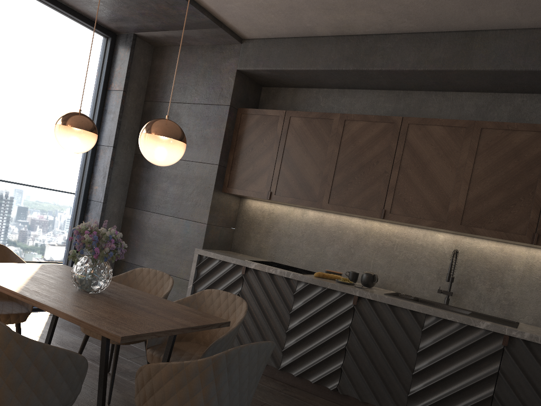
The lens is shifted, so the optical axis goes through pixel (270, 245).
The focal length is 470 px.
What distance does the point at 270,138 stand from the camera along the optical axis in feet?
14.8

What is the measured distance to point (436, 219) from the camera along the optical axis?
3701mm

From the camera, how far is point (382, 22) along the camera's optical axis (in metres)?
3.68

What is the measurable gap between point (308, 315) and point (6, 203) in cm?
301

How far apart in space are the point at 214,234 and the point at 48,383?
3058mm

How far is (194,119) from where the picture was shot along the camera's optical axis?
4830 mm

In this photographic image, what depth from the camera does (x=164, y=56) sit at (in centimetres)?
510

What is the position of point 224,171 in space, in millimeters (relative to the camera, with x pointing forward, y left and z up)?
(4746, 465, 755)

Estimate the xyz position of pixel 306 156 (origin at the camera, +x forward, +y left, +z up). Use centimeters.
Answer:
(431, -33, 83)

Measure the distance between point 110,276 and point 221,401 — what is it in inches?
42.4

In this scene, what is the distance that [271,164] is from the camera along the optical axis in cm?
449

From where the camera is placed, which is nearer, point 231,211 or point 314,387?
point 314,387

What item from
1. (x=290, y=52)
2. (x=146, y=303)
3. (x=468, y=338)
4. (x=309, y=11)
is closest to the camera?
(x=146, y=303)

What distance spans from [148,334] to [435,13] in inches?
119

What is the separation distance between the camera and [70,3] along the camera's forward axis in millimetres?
4420

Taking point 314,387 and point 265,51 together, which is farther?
point 265,51

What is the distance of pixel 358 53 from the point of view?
3.96 m

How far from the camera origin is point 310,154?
14.1ft

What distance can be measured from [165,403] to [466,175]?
284 cm

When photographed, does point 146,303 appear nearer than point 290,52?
Yes

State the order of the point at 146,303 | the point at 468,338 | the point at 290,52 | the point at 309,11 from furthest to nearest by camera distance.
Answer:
the point at 290,52
the point at 309,11
the point at 468,338
the point at 146,303

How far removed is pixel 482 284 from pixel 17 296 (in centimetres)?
335

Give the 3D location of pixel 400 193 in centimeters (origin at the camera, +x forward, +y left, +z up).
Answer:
(386, -107, 43)
